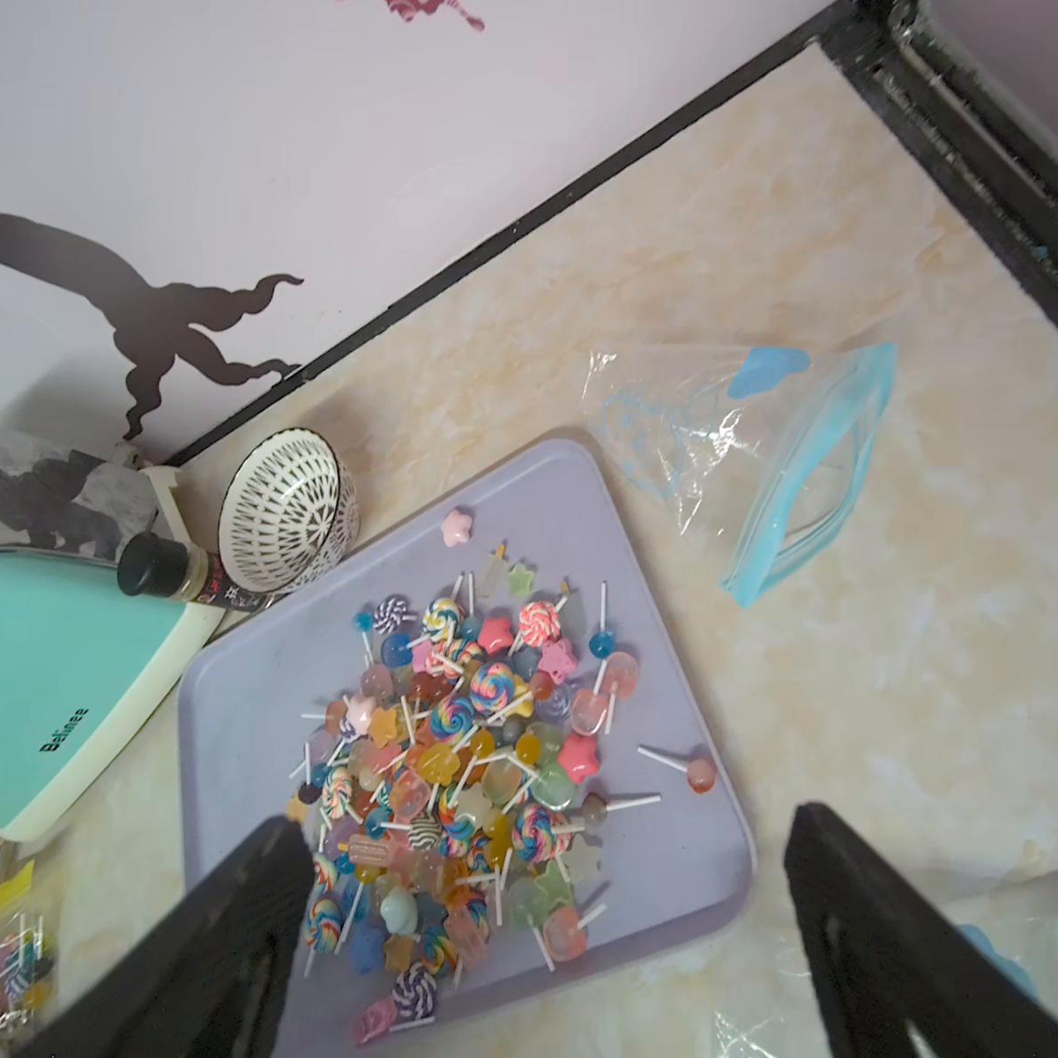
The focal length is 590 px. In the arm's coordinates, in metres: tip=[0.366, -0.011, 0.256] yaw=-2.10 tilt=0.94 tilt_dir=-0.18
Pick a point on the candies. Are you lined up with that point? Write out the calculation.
Candies: pixel (453, 759)
Spot straight below the gripper: (753, 806)
Offset right in the image ≈ -0.168 m
Offset up in the image ≈ 0.020 m
Image right, in the arm's axes = (cos(yaw), sin(yaw)) = (cos(-2.10), sin(-2.10)) = (-0.505, -0.863)
Image up, in the arm's axes = (-sin(yaw), cos(yaw)) = (0.863, -0.505)
Move = offset right × image right + offset up × image up = -0.168 × (-0.505, -0.863) + 0.020 × (0.863, -0.505) = (0.102, 0.135) m
New position = tip + move = (0.366, -0.011) + (0.102, 0.135) = (0.468, 0.124) m
Length of the move = √(0.102² + 0.135²) = 0.169 m
Lined up (within 0.02 m)? 0.169 ≥ 0.02, so no
